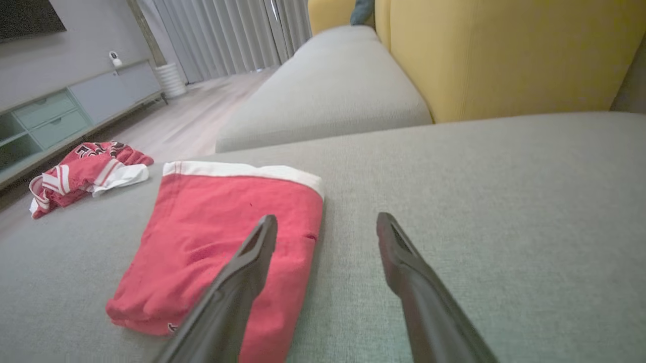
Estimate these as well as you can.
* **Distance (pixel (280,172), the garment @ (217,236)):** 8.3 cm
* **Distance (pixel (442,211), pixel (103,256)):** 36.4 cm
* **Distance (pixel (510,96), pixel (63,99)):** 273.0 cm
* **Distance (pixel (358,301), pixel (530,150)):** 26.8 cm
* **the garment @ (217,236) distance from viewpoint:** 19.0 cm
